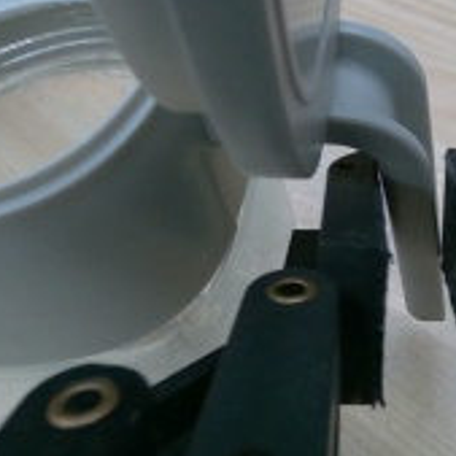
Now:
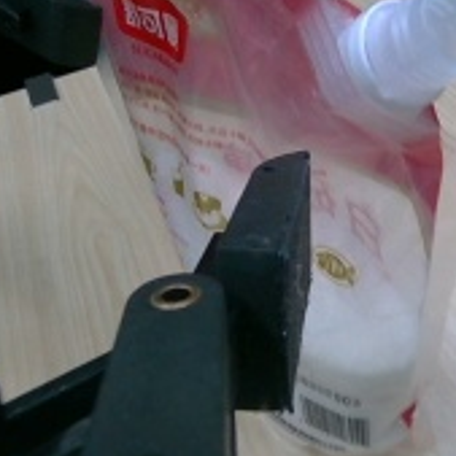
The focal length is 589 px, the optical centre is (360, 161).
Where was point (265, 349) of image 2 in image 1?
on the gripper
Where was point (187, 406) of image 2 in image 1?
on the gripper
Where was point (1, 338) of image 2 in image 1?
out of view
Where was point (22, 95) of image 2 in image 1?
out of view
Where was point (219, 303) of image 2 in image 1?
on the gripper
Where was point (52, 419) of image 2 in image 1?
on the gripper
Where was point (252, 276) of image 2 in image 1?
on the gripper
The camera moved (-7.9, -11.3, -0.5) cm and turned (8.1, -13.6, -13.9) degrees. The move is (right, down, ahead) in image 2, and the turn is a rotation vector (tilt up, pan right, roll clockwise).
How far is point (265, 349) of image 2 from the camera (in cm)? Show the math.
Same point in image 1: it moves with the camera, so can't triangulate
Depth ~ 7.1 cm
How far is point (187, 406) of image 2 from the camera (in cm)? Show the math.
Same point in image 1: it moves with the camera, so can't triangulate
Depth ~ 5.1 cm
